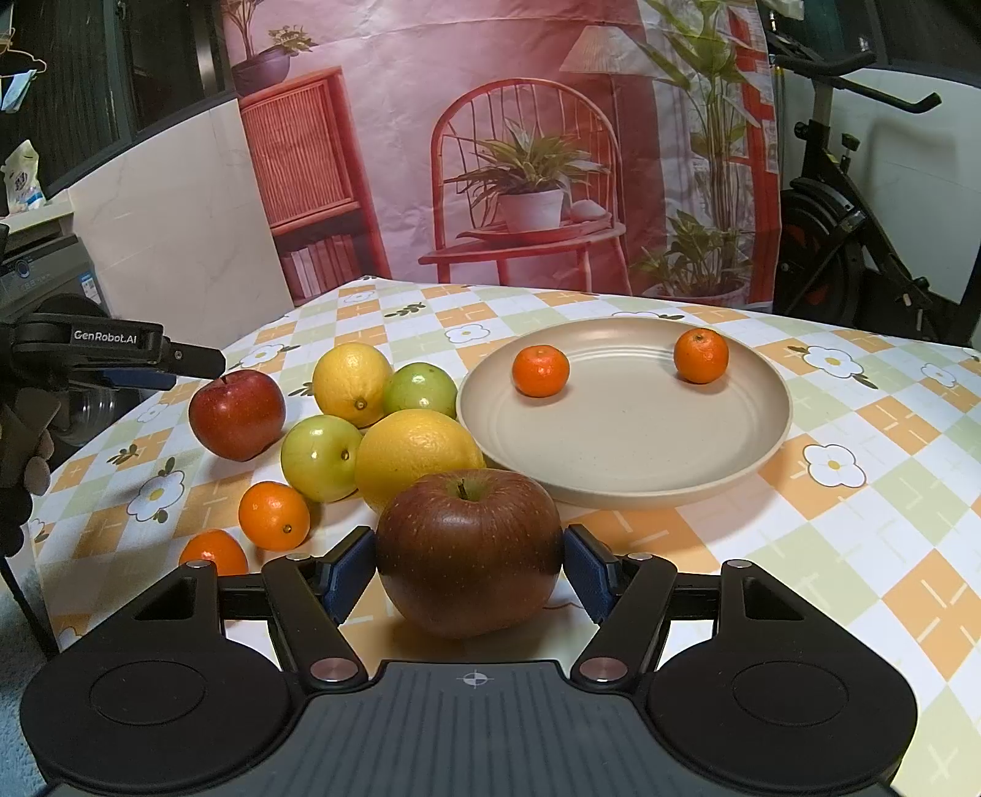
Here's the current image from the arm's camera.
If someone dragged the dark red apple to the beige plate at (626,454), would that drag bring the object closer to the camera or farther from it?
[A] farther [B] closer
A
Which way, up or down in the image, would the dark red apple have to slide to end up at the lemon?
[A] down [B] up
B
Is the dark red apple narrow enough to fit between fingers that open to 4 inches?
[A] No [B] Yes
B
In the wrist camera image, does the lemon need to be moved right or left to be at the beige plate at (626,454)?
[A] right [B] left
A
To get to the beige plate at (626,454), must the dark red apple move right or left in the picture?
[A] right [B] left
A
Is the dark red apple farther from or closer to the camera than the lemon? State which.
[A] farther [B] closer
B
